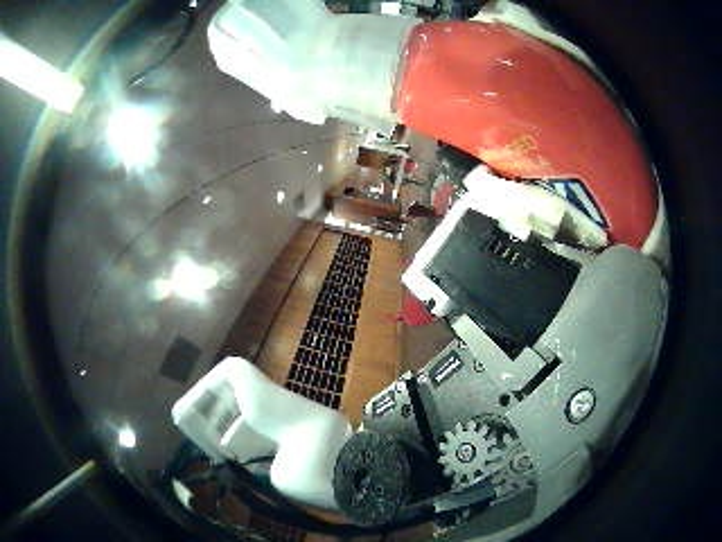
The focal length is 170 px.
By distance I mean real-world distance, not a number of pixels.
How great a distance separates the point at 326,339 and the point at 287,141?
143.77 inches

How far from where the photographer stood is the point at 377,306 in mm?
3300

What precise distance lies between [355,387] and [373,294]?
1.76m

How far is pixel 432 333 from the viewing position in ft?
6.06

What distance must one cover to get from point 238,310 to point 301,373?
5.163 ft

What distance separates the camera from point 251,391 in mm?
186

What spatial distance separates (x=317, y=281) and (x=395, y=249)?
2.18 m

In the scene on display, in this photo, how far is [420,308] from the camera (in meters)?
0.89

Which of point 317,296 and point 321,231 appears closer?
point 317,296

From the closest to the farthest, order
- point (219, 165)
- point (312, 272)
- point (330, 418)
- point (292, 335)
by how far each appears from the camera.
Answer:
point (330, 418) < point (219, 165) < point (292, 335) < point (312, 272)

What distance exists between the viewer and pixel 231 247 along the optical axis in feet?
7.29

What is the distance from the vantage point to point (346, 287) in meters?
3.58

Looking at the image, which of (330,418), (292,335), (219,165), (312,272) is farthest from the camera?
(312,272)

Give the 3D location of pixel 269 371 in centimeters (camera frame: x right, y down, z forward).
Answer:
(-138.3, 162.8, 222.4)

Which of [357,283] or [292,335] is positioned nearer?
[292,335]

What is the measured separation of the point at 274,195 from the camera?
2.88m

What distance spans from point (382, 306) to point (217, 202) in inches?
125.88

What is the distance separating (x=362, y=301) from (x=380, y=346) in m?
0.93

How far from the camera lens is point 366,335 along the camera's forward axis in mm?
2894

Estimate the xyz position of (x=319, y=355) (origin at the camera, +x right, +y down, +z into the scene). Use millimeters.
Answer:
(-652, 1469, 2610)

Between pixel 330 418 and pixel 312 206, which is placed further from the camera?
pixel 312 206

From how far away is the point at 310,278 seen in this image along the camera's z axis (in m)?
3.53

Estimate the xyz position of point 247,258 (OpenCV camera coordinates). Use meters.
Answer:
(-1.931, -0.138, 2.657)
